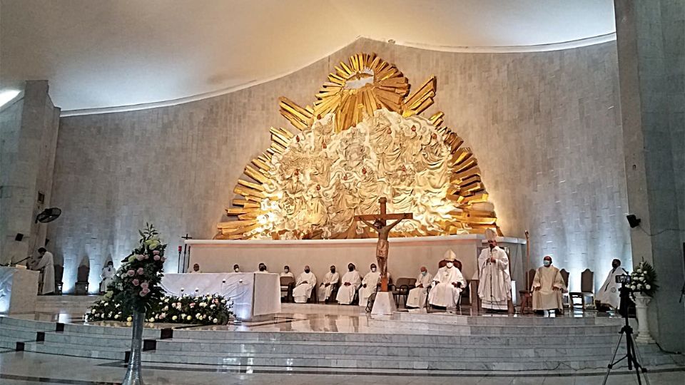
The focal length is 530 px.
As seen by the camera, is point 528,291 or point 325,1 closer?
point 528,291

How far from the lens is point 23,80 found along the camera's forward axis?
1248 centimetres

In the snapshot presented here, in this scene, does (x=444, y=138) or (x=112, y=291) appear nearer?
(x=112, y=291)

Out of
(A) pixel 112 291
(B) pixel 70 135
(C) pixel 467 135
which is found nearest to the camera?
(A) pixel 112 291

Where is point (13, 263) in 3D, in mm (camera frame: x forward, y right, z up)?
(11828, -7383, -1595)

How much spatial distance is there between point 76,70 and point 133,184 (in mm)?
3454

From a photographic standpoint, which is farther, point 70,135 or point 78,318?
point 70,135

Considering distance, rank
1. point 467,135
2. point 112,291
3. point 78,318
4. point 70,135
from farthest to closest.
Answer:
point 70,135 > point 467,135 > point 78,318 > point 112,291

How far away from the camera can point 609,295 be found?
9.08m

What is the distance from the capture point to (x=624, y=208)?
9.64m

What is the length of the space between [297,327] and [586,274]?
581 cm

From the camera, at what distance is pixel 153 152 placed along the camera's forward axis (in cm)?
1477

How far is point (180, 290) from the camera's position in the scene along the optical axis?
897cm

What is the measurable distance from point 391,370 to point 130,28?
30.5 feet

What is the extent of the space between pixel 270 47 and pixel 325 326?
326 inches

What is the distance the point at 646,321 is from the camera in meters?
7.14

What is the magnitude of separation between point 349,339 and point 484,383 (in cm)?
195

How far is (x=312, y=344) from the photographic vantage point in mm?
6180

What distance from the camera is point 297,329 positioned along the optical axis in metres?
7.06

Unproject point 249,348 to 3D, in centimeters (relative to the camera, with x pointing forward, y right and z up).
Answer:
(617, -109, -183)

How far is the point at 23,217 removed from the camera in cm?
1241

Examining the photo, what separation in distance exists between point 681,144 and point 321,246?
322 inches

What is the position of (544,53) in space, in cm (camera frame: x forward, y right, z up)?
(1130, 433, 298)
